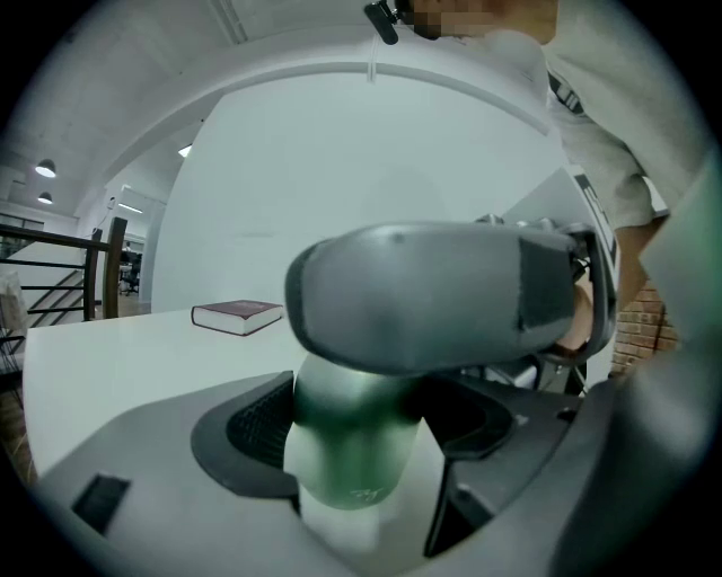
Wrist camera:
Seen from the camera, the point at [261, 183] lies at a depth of fifty-seven centimetres.
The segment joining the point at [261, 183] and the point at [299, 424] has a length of seventy-nine centimetres.
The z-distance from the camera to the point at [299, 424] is nine centimetres.
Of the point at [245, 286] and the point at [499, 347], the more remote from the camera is the point at [245, 286].
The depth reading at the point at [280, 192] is fifty-six centimetres.
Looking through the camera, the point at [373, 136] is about fifty-seven centimetres away.
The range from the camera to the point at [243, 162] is fifty-seven centimetres.
